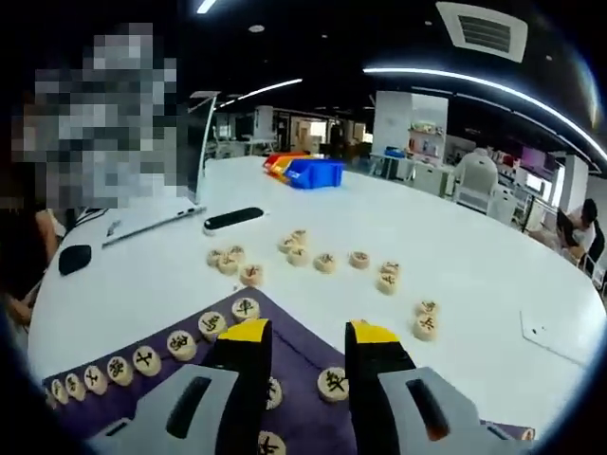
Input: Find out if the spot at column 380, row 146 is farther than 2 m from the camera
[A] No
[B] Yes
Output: [B] Yes
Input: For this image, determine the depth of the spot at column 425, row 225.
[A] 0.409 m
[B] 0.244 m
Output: [A] 0.409 m
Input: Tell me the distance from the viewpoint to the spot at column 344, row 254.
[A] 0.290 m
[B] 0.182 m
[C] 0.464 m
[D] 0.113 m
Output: [A] 0.290 m
